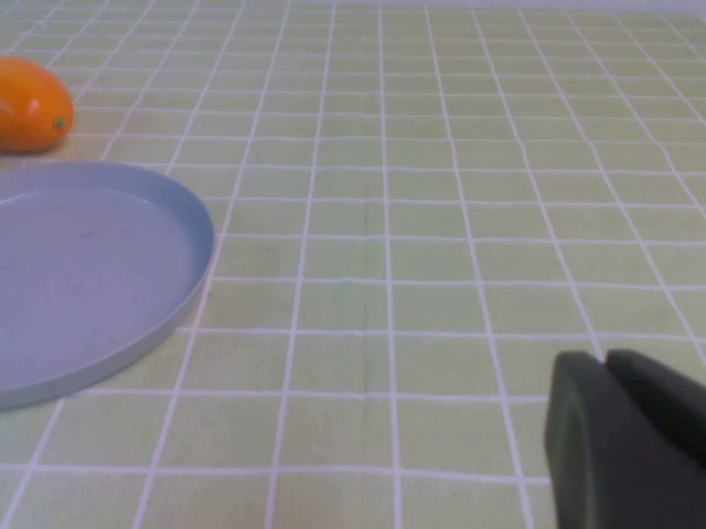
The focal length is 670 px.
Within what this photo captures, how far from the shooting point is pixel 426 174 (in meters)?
0.496

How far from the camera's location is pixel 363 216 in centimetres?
45.0

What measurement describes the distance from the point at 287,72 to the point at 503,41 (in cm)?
24.7

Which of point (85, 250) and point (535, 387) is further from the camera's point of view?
point (85, 250)

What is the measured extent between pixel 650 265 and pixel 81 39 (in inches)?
24.33

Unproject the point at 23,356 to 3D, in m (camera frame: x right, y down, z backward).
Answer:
(-0.165, 0.039, -0.340)

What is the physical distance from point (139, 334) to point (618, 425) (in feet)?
0.994

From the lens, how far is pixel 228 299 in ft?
1.243

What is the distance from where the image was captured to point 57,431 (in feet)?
0.997

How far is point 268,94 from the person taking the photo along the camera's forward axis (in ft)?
2.007

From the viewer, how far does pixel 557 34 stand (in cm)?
75.1

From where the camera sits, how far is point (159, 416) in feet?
1.022

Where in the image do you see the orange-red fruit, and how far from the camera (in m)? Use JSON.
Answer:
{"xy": [31, 105], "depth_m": 0.478}

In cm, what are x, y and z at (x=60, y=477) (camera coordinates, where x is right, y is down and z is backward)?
(-12.2, 8.4, -28.4)

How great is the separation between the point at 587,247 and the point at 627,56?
14.48 inches

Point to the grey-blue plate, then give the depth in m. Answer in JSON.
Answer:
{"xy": [77, 276], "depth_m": 0.393}

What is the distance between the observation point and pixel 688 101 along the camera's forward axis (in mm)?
607

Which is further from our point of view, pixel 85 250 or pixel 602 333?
pixel 85 250

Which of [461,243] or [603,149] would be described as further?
[603,149]
